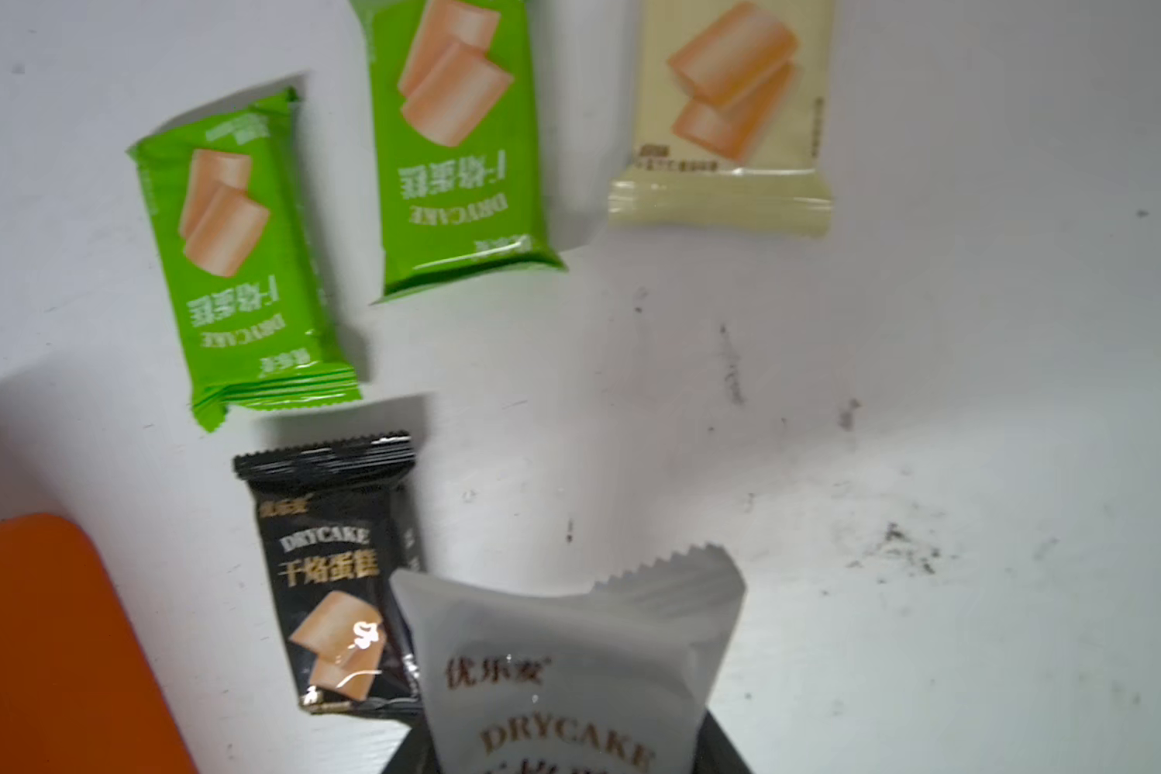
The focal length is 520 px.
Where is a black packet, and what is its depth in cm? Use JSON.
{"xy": [337, 576], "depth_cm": 15.0}
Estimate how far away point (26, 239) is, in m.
0.168
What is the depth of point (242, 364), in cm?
14.8
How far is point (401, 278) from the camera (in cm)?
14.1
